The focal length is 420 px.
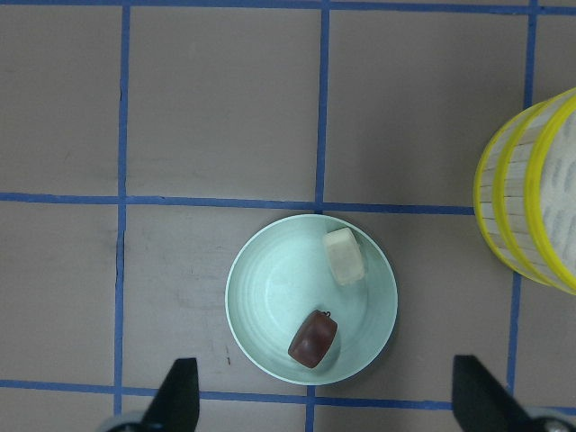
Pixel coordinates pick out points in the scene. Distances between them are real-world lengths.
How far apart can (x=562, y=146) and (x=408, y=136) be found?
0.161 meters

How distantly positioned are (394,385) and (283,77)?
0.399m

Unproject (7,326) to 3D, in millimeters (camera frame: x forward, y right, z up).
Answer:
(522, -358, -140)

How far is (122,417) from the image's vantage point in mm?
516

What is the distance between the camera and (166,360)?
1.699 ft

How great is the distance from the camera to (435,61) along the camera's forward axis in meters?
0.495

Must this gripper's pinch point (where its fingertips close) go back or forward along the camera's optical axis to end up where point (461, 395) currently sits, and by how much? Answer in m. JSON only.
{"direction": "back", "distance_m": 0.022}

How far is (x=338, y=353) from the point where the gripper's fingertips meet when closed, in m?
0.362

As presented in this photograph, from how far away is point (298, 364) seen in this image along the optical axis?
50.2 centimetres

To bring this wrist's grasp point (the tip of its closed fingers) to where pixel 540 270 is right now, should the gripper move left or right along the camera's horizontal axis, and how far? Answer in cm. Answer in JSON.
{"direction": "right", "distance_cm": 22.7}

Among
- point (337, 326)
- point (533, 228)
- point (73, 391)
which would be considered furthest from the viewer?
point (73, 391)

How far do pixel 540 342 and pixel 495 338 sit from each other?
2.13 inches

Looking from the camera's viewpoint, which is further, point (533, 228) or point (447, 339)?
point (447, 339)

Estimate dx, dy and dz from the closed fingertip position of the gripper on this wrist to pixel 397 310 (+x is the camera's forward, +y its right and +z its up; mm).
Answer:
(318, 109, -51)

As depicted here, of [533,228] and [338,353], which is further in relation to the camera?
[338,353]

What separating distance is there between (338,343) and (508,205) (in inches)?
9.70

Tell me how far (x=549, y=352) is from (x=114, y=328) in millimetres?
533

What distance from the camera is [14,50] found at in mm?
509

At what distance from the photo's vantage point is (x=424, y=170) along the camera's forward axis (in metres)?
0.500

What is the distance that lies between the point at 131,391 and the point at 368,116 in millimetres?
448

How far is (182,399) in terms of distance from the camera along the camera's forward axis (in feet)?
0.413

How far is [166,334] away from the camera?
1.696 feet

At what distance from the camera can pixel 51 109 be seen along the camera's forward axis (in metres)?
0.511

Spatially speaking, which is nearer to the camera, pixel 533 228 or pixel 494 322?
pixel 533 228

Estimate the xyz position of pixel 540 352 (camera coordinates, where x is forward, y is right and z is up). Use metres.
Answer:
(0.502, 0.301, -0.166)

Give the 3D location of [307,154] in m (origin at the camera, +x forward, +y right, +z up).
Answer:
(0.504, 0.019, 0.074)

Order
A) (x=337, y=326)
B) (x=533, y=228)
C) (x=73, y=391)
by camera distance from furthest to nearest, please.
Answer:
(x=73, y=391), (x=337, y=326), (x=533, y=228)
